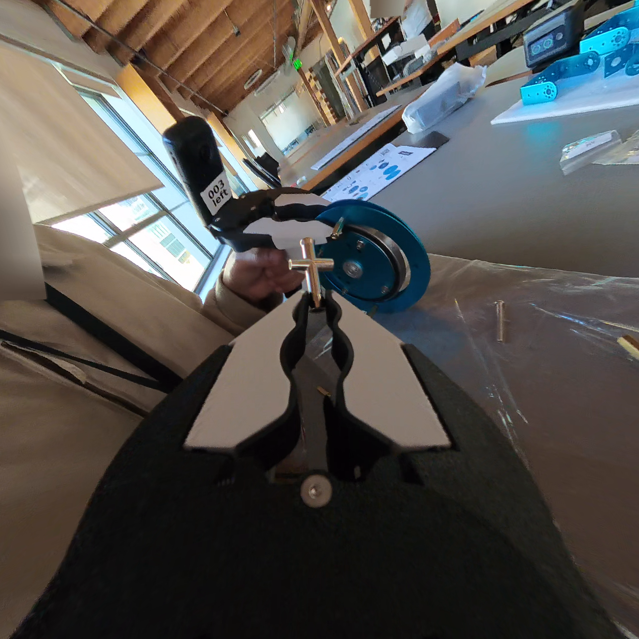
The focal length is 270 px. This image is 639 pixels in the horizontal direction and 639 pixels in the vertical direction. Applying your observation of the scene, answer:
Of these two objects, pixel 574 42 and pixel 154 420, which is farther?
pixel 574 42

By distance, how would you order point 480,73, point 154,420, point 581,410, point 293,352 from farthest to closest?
point 480,73 → point 581,410 → point 293,352 → point 154,420

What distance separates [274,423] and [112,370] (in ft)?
0.782

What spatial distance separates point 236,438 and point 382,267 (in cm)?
19.3

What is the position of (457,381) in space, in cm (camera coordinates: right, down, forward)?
(9.6, 4.3, 18.6)

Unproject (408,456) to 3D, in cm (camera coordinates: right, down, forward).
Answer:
(2.0, 3.1, 6.1)

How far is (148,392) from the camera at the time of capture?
258mm

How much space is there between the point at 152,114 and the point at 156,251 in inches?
95.67

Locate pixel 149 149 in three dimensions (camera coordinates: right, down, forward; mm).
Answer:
(-2526, -2536, 3994)

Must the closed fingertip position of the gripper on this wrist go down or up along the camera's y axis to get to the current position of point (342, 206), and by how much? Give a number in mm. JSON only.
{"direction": "up", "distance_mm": 73}

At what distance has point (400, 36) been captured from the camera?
3.291 meters

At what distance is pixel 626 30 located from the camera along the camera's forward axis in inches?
13.70

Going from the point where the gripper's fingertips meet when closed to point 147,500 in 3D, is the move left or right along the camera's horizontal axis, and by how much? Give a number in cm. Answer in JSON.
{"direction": "left", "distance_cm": 3.4}

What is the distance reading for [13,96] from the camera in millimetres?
2068

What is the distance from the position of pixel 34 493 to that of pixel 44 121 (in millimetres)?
3393

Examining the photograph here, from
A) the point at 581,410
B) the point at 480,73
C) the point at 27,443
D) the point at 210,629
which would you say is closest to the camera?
the point at 210,629

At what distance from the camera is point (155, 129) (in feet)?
13.295

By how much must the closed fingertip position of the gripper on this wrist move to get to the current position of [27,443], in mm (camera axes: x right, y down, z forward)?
(-187, 95, 20)

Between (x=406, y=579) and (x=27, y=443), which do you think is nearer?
(x=406, y=579)

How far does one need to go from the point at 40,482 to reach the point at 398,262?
11.07 inches

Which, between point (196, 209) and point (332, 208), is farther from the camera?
point (196, 209)

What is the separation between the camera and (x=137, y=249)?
8.965ft

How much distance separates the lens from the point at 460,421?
6.9cm

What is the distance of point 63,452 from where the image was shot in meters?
0.182

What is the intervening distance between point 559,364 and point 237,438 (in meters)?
0.186

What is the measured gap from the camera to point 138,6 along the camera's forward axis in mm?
3372

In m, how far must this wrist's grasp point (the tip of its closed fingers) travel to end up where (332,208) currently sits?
0.099
